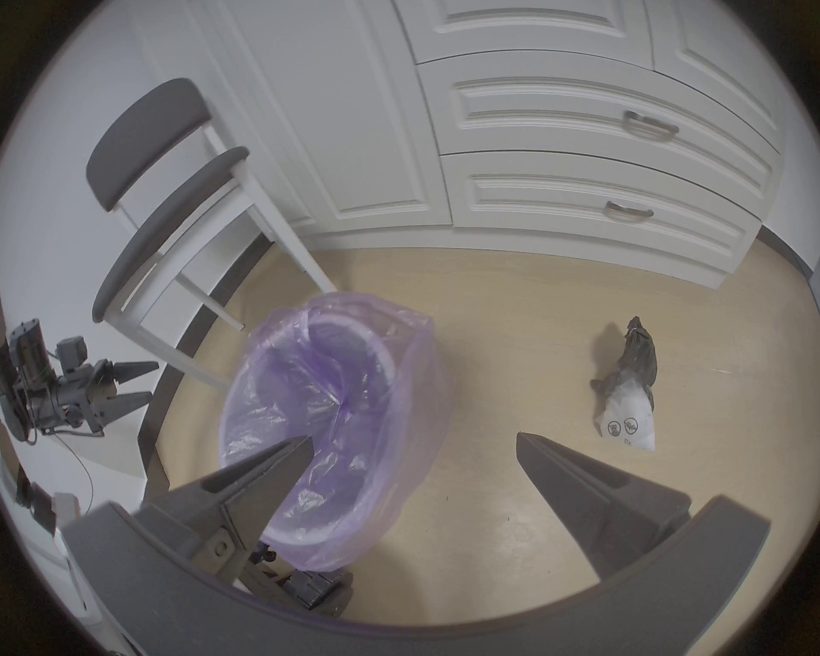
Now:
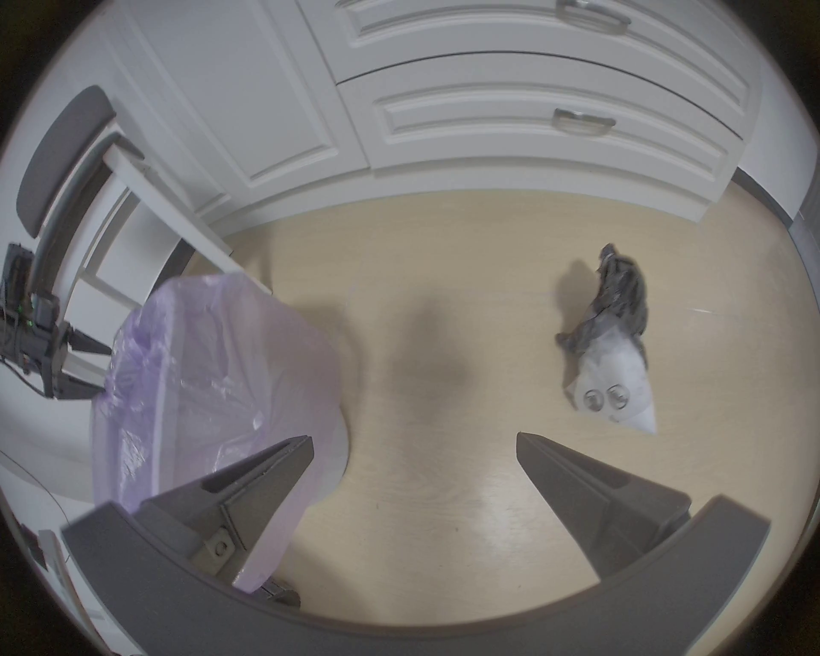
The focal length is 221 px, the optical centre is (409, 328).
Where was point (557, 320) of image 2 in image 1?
[592, 369]
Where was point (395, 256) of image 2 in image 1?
[470, 304]
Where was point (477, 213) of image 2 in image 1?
[536, 276]
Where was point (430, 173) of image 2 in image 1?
[501, 236]
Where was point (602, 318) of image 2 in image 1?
[625, 371]
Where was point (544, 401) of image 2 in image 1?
[578, 427]
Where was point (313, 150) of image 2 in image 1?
[407, 202]
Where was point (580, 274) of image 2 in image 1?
[612, 335]
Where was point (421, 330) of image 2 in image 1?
[492, 366]
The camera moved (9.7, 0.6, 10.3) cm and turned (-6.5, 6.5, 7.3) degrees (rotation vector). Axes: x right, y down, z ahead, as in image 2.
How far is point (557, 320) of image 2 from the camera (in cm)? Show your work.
Match in image 1: (592, 369)
Lens distortion: too large to triangulate
Estimated depth ≈ 27.3 cm
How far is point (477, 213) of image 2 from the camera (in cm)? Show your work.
Match in image 1: (536, 276)
Lens distortion: too large to triangulate
Estimated depth ≈ 38.7 cm
